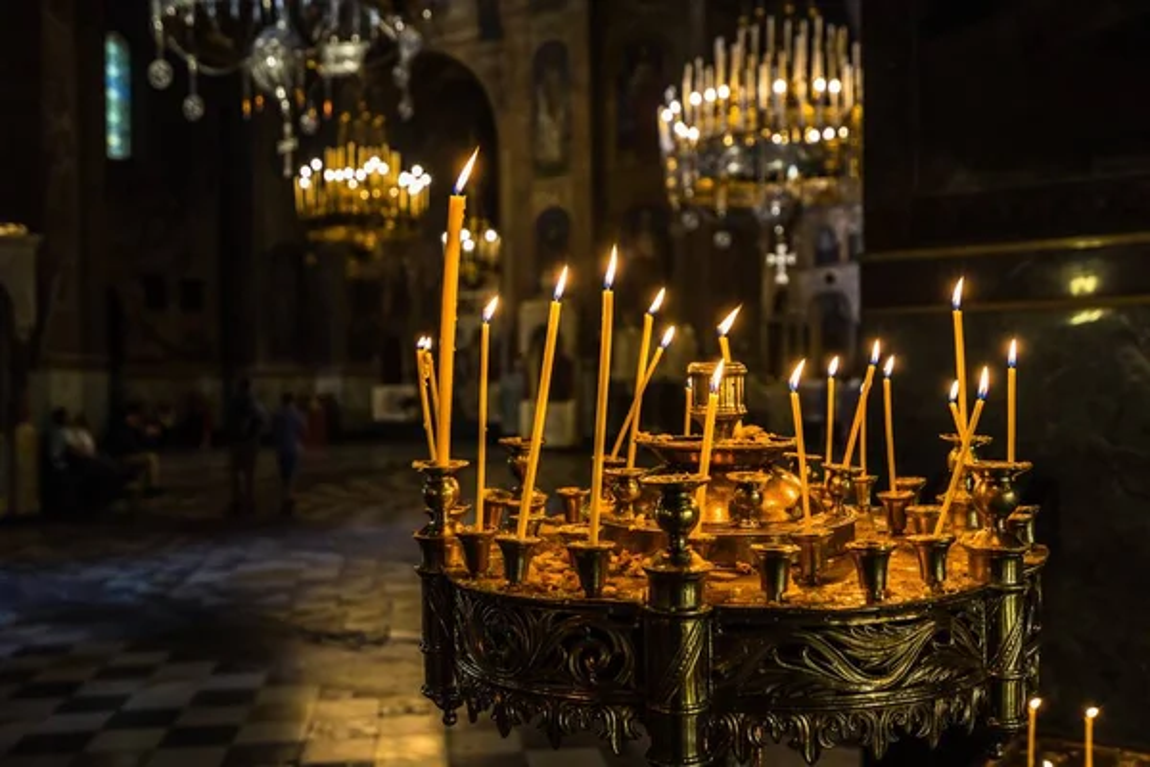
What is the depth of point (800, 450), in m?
1.791
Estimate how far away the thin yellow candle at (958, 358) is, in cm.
198.5
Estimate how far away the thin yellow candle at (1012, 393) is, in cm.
193.8
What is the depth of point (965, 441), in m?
1.841
